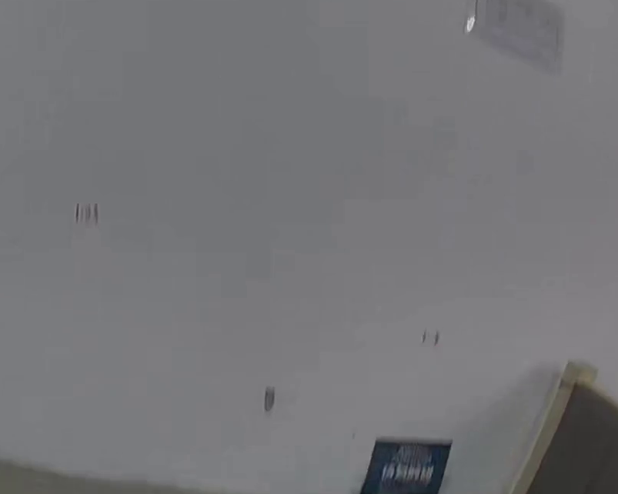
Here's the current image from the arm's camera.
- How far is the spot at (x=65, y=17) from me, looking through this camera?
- about 58.6 cm
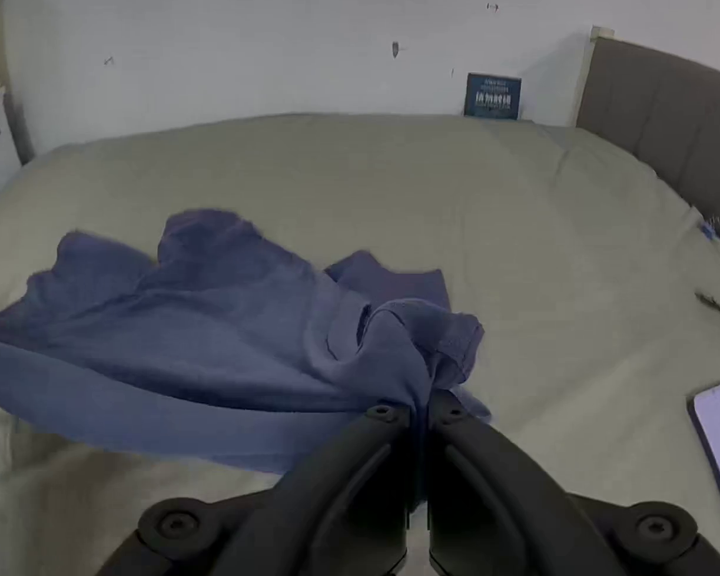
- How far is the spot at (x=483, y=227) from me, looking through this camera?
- about 41.2 cm
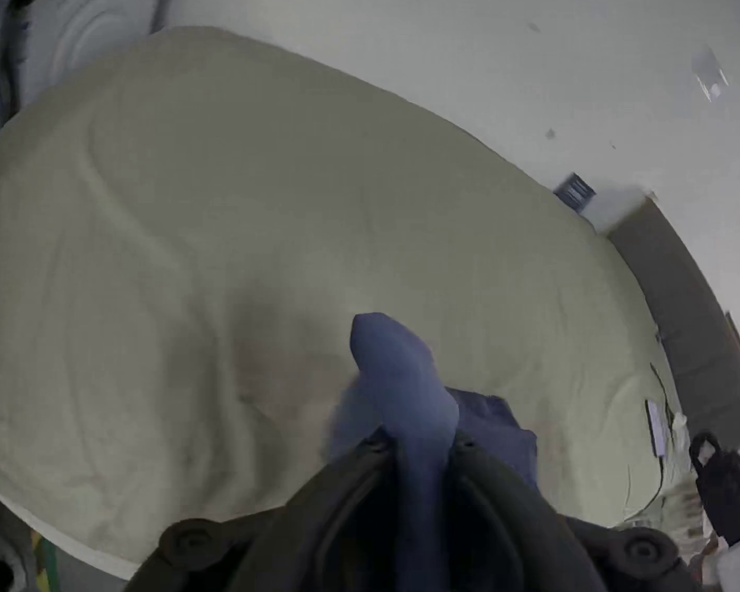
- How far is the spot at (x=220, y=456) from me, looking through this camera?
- about 20.3 cm
